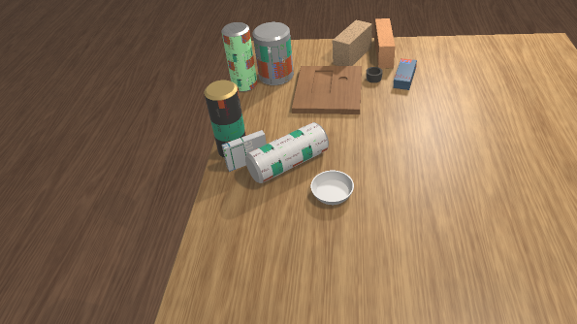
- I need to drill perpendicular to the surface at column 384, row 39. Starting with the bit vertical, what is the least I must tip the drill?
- approx. 0°
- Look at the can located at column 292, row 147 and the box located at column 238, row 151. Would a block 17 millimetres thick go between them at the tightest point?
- no
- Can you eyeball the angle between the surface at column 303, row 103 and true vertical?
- approx. 89°
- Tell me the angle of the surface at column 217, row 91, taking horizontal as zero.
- approx. 1°
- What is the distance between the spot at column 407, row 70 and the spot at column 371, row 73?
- approx. 72 millimetres
